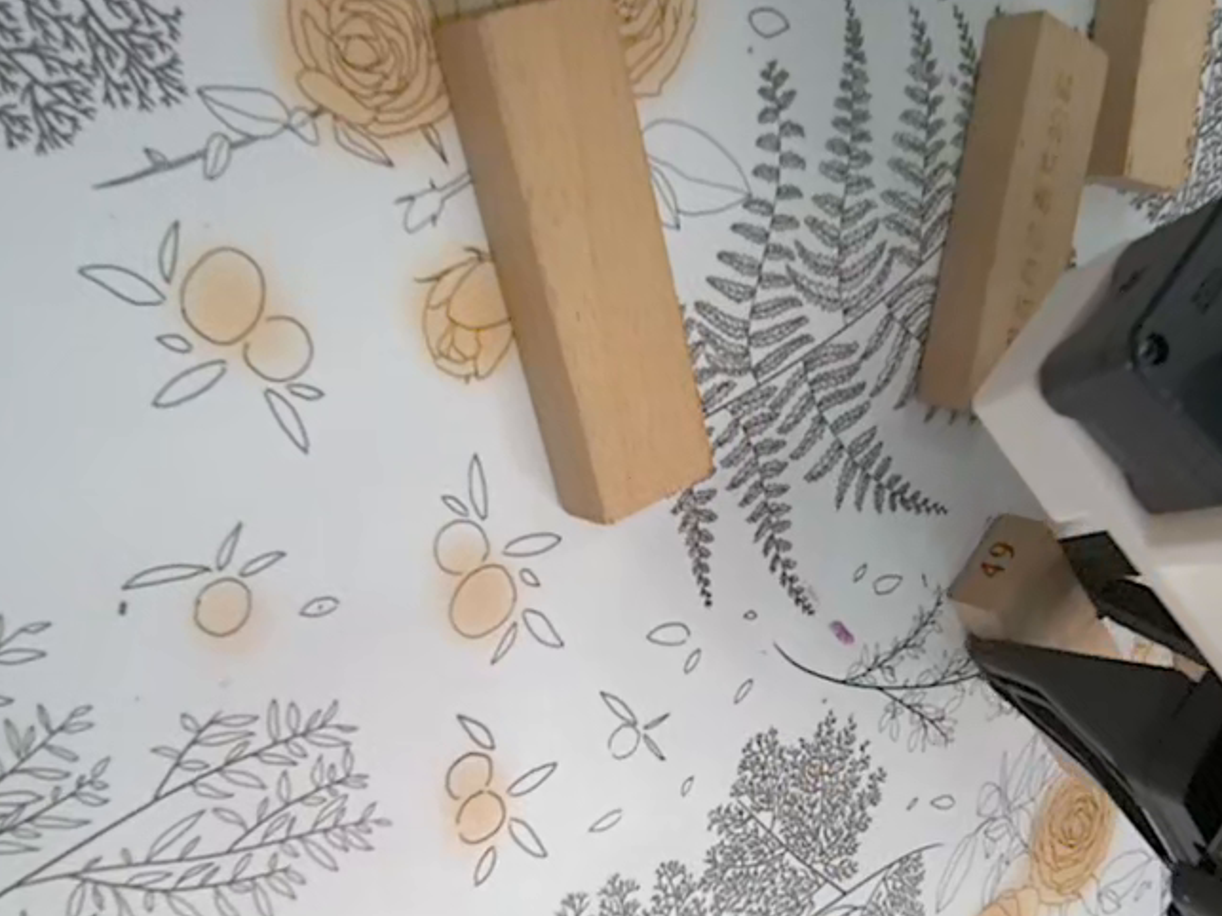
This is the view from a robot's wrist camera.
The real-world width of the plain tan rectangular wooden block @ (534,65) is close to 2.7 cm.
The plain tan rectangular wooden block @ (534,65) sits 18.9 cm from the camera.
